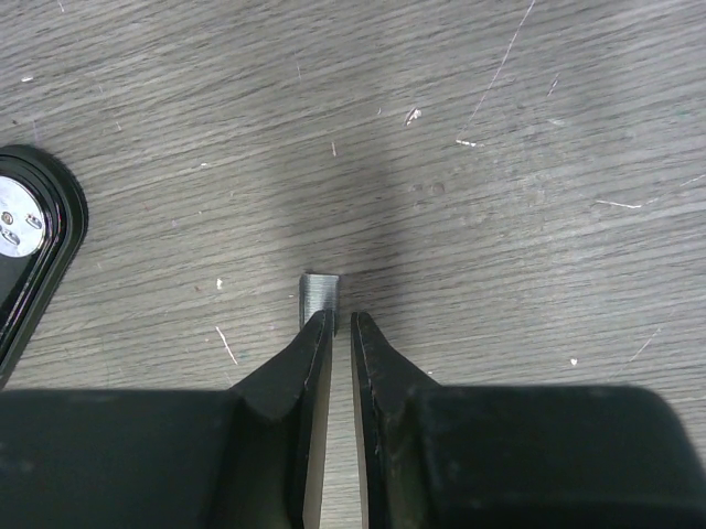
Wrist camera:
[request] Estimate how far from the lens the point at x=39, y=365 is.
[reply] 17.9 cm.
[request] Estimate how far from the lens the point at x=134, y=133 is.
[reply] 14.1 cm.
[request] Estimate how far from the lens the point at x=437, y=363 is.
[reply] 15.2 cm.
